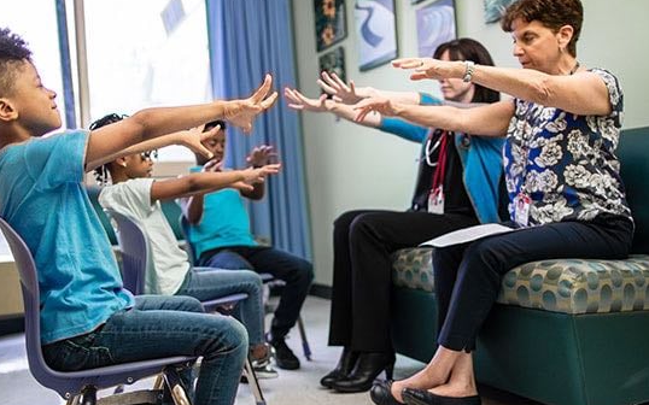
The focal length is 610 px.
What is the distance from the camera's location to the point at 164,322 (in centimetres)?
110

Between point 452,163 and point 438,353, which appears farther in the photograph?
point 452,163

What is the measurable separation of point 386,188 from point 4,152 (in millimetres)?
2533

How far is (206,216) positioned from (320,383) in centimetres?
86

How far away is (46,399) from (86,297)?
1345 mm

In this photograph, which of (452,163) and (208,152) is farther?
(452,163)

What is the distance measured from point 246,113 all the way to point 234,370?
0.50 m

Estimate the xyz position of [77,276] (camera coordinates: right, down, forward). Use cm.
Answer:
(-45, 13, 108)

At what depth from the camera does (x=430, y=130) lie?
7.79 ft

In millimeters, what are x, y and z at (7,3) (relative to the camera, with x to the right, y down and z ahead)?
(-1888, -1191, 3547)

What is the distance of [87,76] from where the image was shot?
3.67 meters

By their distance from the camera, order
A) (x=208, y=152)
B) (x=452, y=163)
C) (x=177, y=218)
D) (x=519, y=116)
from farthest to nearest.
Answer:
(x=177, y=218) → (x=452, y=163) → (x=519, y=116) → (x=208, y=152)

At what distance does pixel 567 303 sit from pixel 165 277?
1.11m

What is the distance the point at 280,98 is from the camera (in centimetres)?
410

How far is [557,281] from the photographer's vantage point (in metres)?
1.50

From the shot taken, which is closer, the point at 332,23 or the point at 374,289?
the point at 374,289

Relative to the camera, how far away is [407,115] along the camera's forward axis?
6.47 feet

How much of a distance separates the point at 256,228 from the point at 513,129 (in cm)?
242

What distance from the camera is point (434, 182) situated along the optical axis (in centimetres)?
227

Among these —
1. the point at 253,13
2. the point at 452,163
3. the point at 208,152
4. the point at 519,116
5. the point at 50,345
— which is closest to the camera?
the point at 50,345

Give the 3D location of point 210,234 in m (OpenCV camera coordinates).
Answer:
(-0.48, 0.14, 2.56)

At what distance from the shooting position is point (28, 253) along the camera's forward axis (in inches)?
39.6

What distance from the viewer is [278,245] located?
13.2ft
